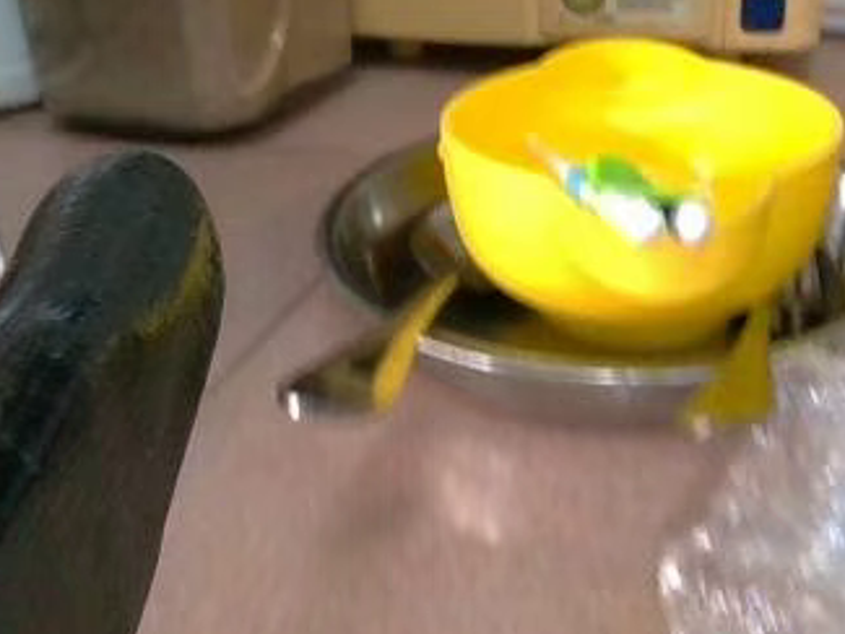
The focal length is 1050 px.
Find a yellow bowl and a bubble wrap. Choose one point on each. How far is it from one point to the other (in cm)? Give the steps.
Yellow bowl: at (750, 136), depth ≈ 31.3 cm
Bubble wrap: at (820, 604), depth ≈ 17.7 cm
Difference across the image ≈ 9.2 cm
Depth difference = 31.3 − 17.7 = 13.6 cm
Total distance = √(difference across the image² + depth difference²) = √(9.2² + 13.6²) = 16.4 cm
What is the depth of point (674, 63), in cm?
33.7
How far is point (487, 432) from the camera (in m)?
0.254
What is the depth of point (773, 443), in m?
0.203
